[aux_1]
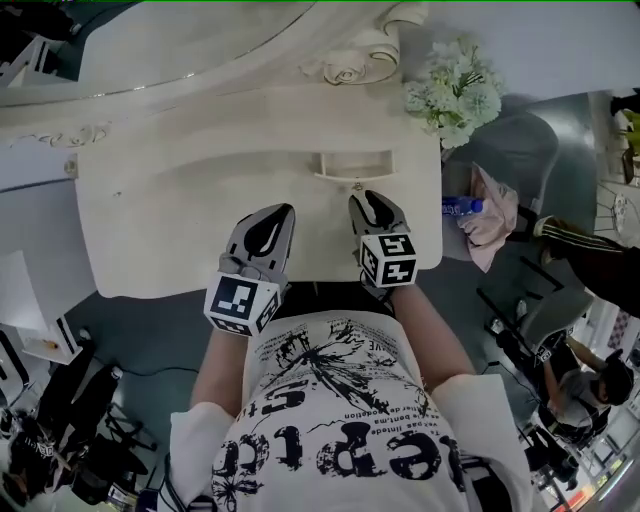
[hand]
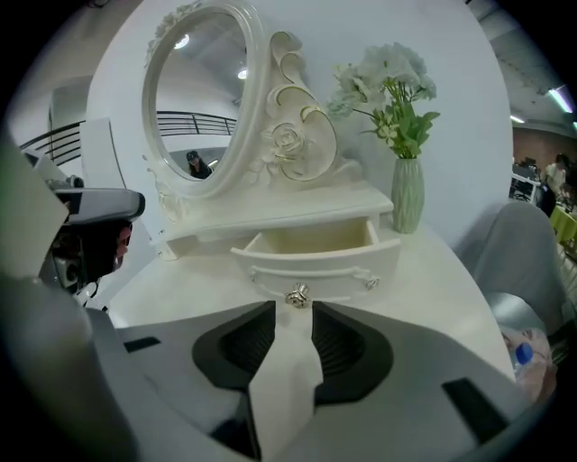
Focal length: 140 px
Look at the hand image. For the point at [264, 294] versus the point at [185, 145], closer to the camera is the point at [264, 294].
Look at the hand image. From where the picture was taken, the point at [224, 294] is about 20.6 centimeters away.
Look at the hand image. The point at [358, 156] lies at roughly 20.9 centimeters from the camera.
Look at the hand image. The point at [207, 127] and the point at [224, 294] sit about 478.6 centimeters from each other.
